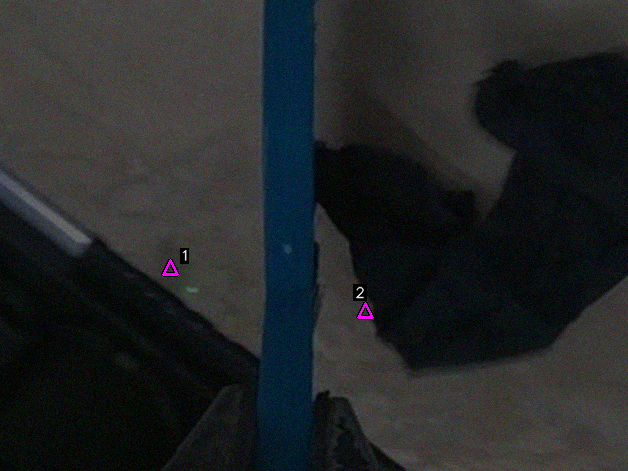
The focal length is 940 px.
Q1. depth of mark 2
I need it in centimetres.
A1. ~26.5 centimetres

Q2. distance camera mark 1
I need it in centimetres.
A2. ~29.1 centimetres

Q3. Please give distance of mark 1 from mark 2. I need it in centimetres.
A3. ~6.5 centimetres

